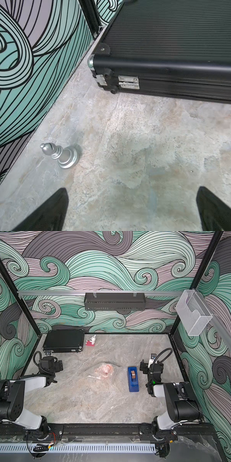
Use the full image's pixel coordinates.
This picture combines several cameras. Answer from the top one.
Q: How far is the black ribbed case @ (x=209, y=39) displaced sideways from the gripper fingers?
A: Right by 10.5 cm.
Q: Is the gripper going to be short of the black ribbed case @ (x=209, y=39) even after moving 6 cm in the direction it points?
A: Yes.
